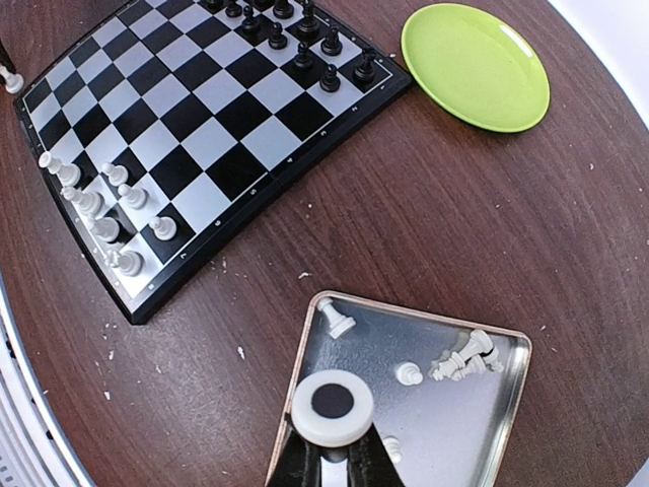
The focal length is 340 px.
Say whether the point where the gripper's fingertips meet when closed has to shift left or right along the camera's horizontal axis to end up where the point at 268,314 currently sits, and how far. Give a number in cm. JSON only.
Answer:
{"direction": "left", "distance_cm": 4.3}

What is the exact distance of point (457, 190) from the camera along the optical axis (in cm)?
25.3

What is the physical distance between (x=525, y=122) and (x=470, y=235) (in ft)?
0.39

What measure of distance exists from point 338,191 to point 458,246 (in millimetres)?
98

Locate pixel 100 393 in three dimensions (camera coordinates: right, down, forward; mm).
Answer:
(-174, 116, 205)

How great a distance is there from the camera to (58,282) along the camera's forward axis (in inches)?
8.57

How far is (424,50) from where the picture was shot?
26.9 cm

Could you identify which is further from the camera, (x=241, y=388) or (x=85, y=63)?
(x=85, y=63)

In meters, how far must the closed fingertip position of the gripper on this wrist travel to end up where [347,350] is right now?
0.13

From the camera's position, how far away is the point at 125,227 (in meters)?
0.21

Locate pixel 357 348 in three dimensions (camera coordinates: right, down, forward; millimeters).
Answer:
(19, 72, 225)

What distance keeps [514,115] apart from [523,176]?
0.182 feet

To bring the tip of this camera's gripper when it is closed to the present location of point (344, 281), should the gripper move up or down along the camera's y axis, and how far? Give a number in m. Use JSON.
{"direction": "up", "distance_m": 0.027}

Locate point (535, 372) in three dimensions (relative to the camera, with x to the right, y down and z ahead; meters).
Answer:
(0.166, 0.106, 0.229)

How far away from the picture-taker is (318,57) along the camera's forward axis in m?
0.25

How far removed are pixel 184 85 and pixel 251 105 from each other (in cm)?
6.2

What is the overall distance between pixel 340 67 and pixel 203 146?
12.2cm

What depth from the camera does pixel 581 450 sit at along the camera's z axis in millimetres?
216

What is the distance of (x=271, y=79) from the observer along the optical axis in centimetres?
24.2

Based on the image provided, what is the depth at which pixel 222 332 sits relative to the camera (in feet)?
0.73

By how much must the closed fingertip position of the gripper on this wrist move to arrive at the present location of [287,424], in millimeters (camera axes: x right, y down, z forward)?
(-30, 70, 119)

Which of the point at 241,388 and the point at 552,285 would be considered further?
the point at 552,285

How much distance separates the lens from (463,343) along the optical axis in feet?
0.75

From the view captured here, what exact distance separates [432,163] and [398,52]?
0.372 ft
